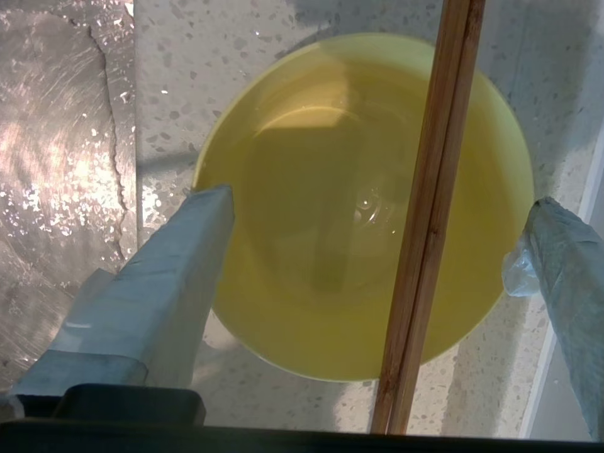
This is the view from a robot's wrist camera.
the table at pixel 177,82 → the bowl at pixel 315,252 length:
87 millimeters
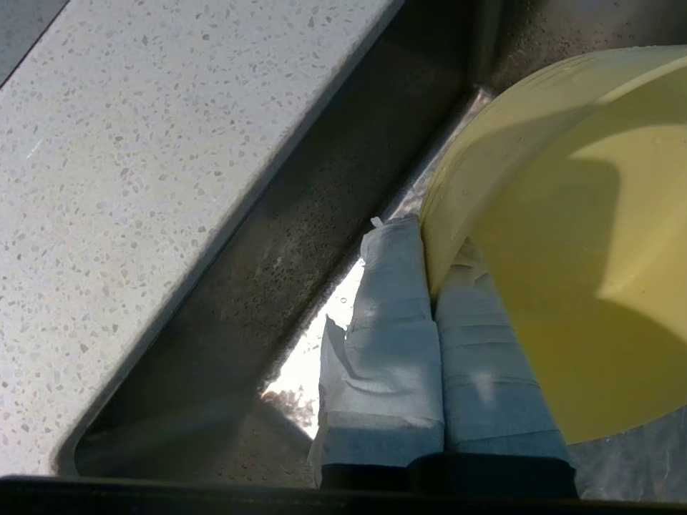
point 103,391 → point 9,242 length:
92 millimeters
